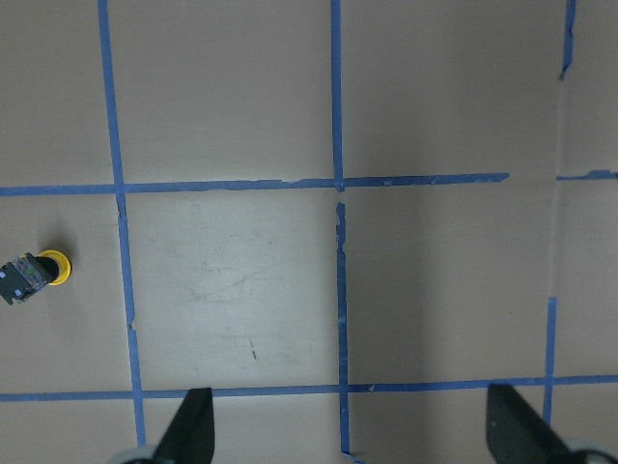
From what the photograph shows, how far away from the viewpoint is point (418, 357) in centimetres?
51.9

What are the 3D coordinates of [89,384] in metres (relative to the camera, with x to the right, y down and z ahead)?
(-0.260, 0.176, 0.523)

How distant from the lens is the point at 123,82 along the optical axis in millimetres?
474

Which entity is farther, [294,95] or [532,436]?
[294,95]

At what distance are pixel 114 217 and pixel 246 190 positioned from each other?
15.0cm

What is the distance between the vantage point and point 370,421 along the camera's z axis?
1.740 ft

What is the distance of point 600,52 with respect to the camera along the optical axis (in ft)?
1.546

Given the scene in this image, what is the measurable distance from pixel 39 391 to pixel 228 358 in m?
0.228

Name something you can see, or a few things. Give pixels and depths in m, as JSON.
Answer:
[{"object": "yellow button", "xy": [65, 266], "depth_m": 0.496}]

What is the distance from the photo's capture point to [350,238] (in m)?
0.499

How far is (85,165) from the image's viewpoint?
487mm

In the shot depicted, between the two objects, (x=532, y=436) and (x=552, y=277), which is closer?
(x=532, y=436)

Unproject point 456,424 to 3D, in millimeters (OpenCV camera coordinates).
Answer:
(172, 227, 532)

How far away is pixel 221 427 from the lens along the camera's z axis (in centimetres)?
53.1

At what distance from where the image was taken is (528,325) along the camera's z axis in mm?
514

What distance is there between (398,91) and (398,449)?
0.413m

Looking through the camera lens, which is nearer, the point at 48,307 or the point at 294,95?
the point at 294,95

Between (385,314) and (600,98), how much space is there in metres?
0.329
